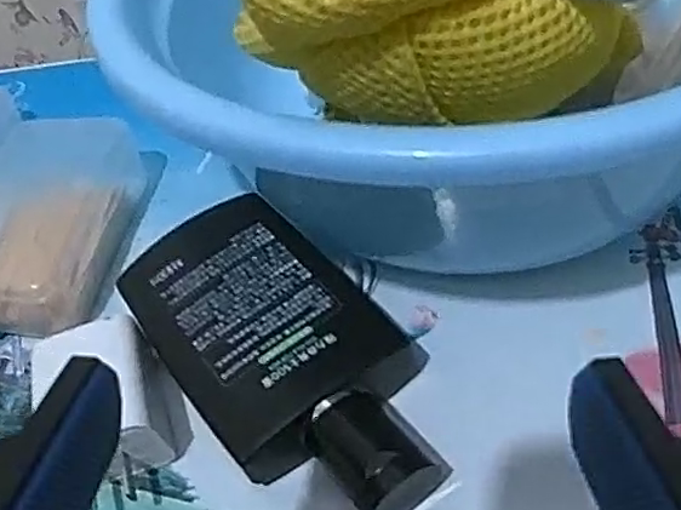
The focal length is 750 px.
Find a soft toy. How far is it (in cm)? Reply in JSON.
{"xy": [476, 29], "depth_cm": 15.0}
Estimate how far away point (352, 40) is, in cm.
15.9
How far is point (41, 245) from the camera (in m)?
0.266
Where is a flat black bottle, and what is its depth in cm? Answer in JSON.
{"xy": [276, 332], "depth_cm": 21.0}
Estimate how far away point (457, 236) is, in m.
0.206
